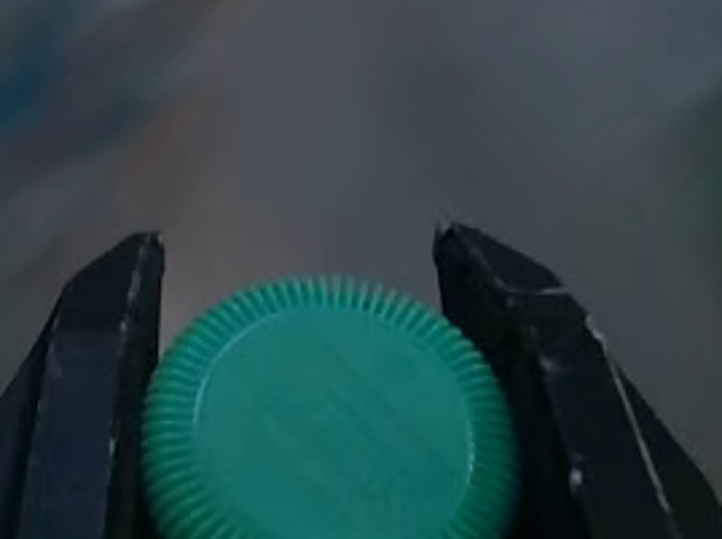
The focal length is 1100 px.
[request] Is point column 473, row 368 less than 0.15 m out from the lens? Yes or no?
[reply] Yes.
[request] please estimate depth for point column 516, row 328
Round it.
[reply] 9 cm.
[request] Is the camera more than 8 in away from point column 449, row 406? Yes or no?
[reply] No.
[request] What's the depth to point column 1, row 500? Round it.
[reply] 8 cm.
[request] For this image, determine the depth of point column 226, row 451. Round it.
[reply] 8 cm.
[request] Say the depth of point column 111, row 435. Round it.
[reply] 8 cm.
